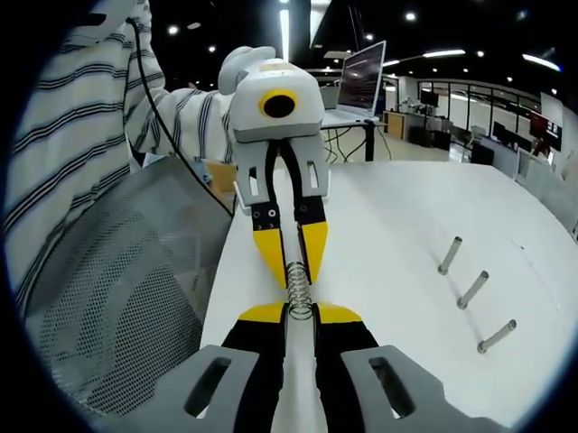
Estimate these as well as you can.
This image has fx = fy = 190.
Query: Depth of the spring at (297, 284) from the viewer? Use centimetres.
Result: 13.4 cm
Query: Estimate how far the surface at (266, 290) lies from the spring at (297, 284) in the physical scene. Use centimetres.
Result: 10.4 cm
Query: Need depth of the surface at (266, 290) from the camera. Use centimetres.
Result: 22.2 cm
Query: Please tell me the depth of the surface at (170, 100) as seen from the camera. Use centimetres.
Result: 20.0 cm
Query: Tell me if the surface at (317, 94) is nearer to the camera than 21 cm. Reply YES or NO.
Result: YES
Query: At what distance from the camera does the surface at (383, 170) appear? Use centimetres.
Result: 51.2 cm
